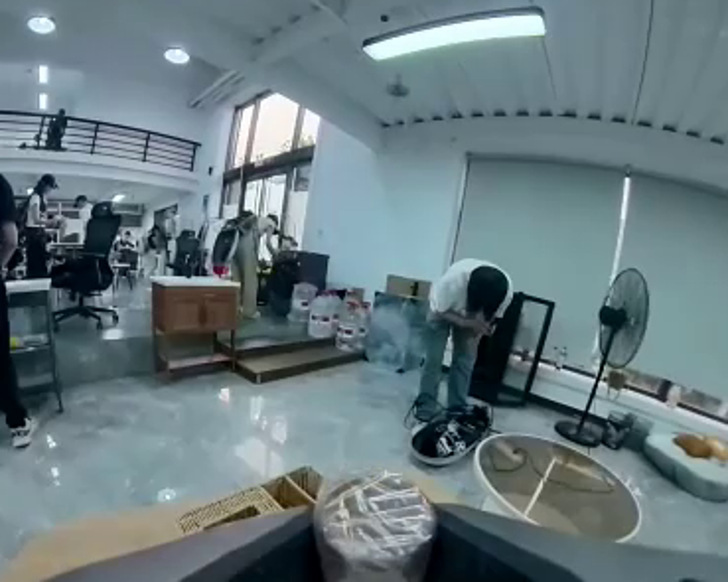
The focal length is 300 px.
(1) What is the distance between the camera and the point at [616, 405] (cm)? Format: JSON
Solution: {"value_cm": 235}
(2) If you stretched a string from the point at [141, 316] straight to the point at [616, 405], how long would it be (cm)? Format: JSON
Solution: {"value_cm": 522}
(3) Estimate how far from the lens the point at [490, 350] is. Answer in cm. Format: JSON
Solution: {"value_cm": 268}
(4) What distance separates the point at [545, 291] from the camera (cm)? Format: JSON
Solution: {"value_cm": 314}
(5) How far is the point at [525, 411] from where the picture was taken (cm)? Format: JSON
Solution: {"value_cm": 261}
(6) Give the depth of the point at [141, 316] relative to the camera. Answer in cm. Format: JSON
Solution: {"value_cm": 291}
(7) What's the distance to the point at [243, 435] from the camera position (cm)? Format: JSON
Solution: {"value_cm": 163}
